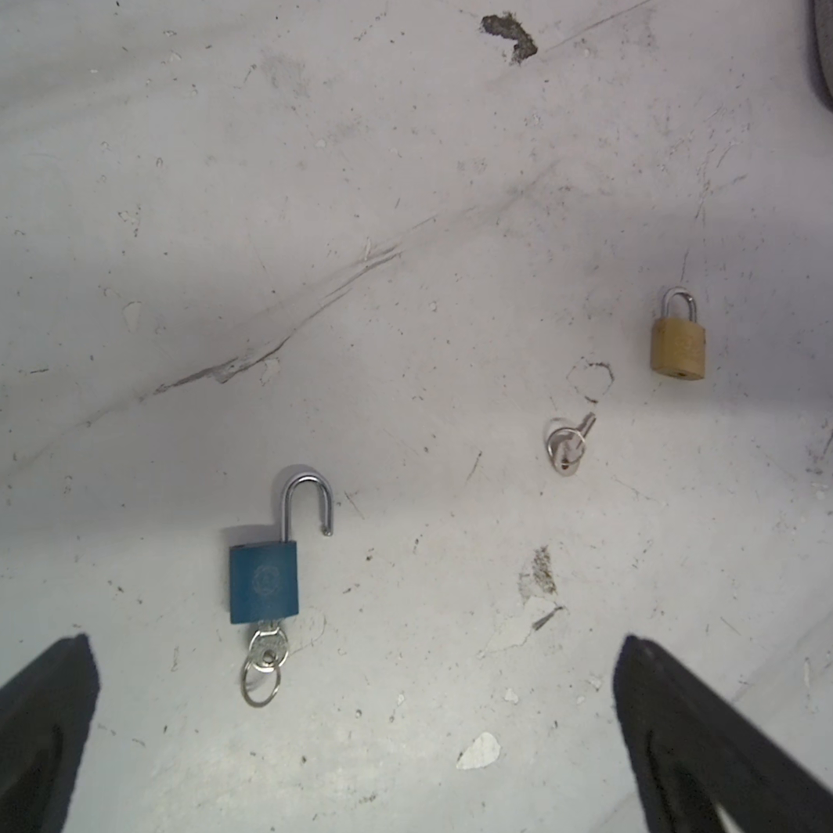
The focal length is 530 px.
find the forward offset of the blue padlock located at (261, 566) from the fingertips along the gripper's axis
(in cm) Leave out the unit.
8.0
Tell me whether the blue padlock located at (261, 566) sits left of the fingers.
Yes.
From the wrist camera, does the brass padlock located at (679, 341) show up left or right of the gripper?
right
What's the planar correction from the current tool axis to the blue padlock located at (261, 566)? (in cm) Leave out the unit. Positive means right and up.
[-3.4, -5.6]
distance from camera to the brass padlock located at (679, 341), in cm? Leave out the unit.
25.3
